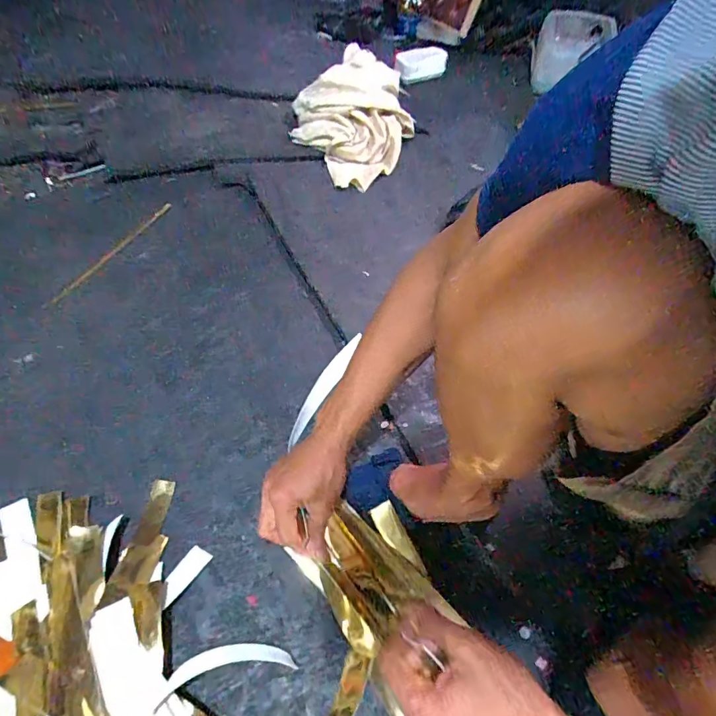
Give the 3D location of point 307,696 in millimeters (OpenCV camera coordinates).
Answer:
(-51, 339, 442)

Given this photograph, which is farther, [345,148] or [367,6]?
[367,6]

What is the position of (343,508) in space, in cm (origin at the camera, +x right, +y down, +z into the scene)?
(-1.8, 18.2, 53.5)

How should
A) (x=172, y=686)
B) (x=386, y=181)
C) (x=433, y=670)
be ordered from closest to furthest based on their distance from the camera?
(x=433, y=670)
(x=172, y=686)
(x=386, y=181)

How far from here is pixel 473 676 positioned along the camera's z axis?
297 mm

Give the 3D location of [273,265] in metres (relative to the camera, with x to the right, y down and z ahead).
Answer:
(-0.141, -0.154, 0.732)

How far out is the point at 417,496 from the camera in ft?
1.656

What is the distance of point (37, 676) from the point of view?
1.280 ft

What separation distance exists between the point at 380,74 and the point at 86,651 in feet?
3.524

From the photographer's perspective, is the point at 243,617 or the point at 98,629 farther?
the point at 243,617

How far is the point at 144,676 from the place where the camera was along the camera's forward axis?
407mm

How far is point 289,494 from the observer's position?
45.0cm

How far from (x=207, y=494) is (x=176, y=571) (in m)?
0.092

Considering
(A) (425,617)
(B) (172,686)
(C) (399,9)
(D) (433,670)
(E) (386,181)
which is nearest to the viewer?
(D) (433,670)

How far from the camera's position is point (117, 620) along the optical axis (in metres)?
0.433

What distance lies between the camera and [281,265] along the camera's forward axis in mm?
735

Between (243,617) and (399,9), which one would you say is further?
(399,9)

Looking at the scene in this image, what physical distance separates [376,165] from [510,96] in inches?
19.38

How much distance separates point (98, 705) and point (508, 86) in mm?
1380

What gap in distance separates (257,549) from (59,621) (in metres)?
0.194

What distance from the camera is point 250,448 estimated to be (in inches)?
23.42

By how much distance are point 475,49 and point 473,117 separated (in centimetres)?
17.0

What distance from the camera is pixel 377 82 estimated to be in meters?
0.960
